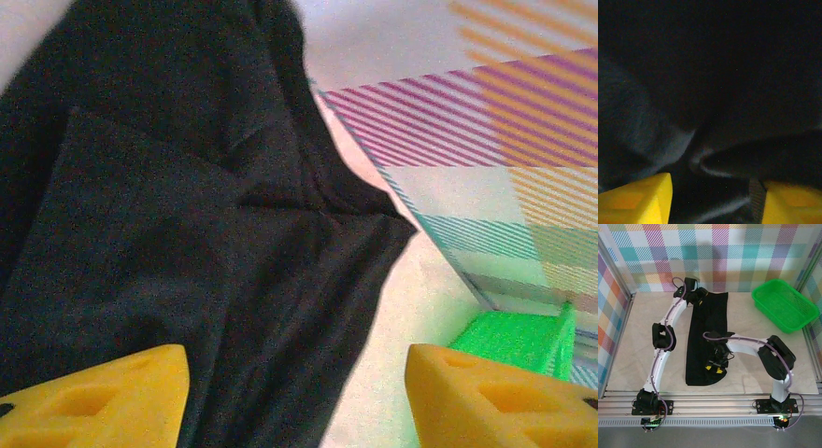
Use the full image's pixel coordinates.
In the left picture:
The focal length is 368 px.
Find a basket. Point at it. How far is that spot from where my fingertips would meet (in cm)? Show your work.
Where the fingertips would meet: at (296, 363), depth: about 9.3 cm
Basket: at (515, 341), depth: about 38.8 cm
Ahead = object depth - fingertip depth = 38.8 - 9.3 = 29.5 cm
Right of the fingertips: about 23.6 cm
Down from the fingertips: about 8.9 cm
Distance = sqrt(ahead^2 + right^2 + down^2) = sqrt(29.5^2 + 23.6^2 + 8.9^2) = 38.8 cm
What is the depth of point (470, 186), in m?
0.267
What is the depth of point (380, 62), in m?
0.184
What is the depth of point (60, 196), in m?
0.110
